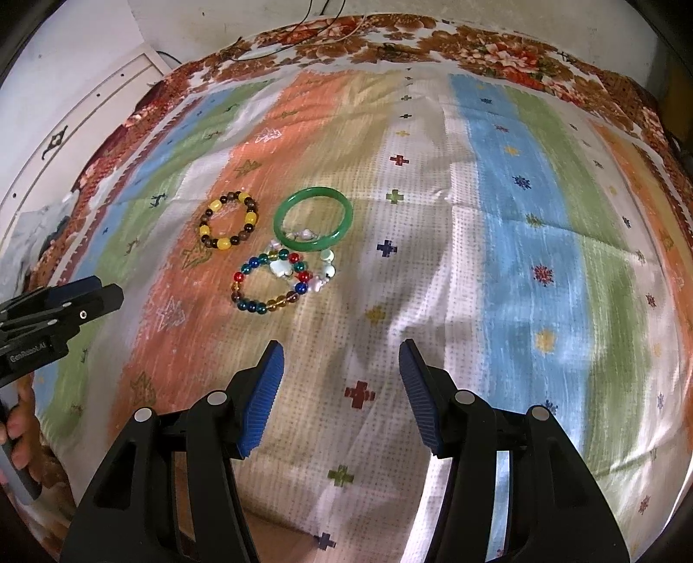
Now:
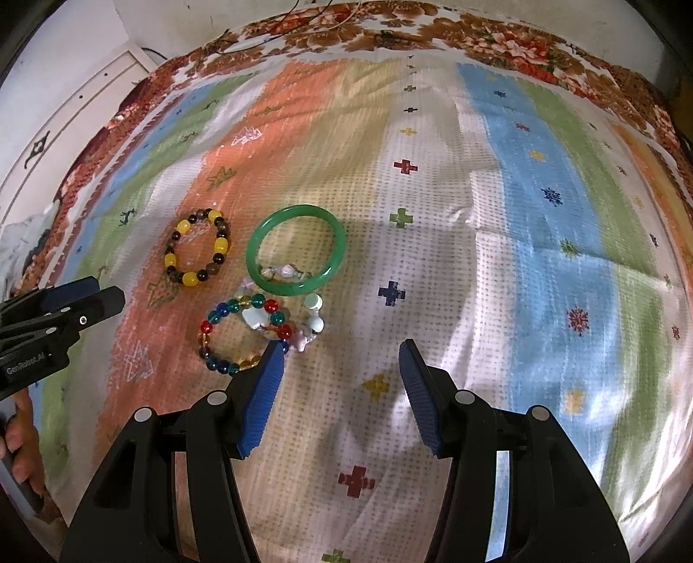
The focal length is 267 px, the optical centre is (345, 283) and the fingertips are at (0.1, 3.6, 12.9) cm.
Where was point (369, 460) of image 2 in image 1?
[370, 376]
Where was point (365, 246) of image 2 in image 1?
[367, 216]
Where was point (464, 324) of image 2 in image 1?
[442, 269]
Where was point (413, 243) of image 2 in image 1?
[404, 214]
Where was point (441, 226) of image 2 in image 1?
[425, 202]
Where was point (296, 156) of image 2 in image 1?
[311, 151]
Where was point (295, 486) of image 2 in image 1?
[307, 403]
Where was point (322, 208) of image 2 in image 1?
[333, 189]
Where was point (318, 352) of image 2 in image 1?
[330, 292]
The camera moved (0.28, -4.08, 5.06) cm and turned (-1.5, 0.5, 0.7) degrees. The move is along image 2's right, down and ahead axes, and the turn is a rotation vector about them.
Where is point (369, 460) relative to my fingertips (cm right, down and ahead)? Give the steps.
In image 1: (370, 376)
Lens distortion: too large to triangulate
Depth by eye ≈ 12.4 cm
Right of the camera ≈ 1.3 cm
Down from the camera ≈ 9.8 cm
From the fingertips = (right, down, depth) - fingertips = (1.3, 9.8, 12.4) - (0.1, 3.6, 12.9) = (1.2, 6.2, -0.5) cm
Is that point where the fingertips would close? no
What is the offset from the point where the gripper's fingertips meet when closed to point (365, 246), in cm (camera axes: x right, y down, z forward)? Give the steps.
In image 1: (367, 216)
Lens distortion: small
Without the rotation = (367, 216) rotated by (1.5, -0.5, -0.7) degrees = (364, 208)
Disparity in y = 208 - 246 = -38 px
Pixels from centre = 208 - 283 = -75 px
Depth = (focal length × move down - pixels from centre × move ahead) / disparity = (267 × (-4.08) - (-75) × 5.06) / (-38) = (-1089.36 - (-379.5)) / (-38) = -709.86 / (-38) = 18.7 cm
Right of the camera = (x - centre x) × depth / focal length = (365 - 345) × 18.7 / 267 = 1.4 cm
Down from the camera = (y - centre y) × depth / focal length = (246 - 283) × 18.7 / 267 = -2.6 cm
From the fingertips = (right, down, depth) - fingertips = (1.4, -2.6, 18.7) - (0.1, 3.6, 12.9) = (1.3, -6.2, 5.8) cm
Is that point where the fingertips would close? no
